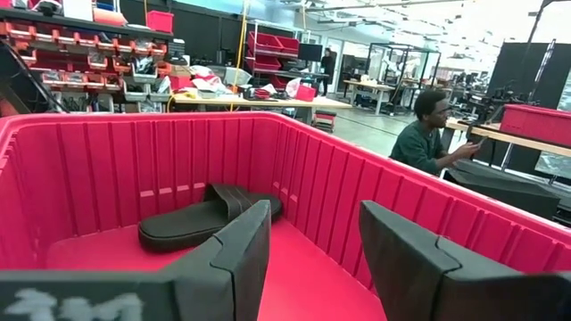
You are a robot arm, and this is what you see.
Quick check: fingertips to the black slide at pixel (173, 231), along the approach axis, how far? Approximately 30.1 centimeters.
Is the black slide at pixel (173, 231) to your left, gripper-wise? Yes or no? Yes.
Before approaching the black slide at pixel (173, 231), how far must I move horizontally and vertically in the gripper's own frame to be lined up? Left 19.6 centimeters, then down 21.5 centimeters.
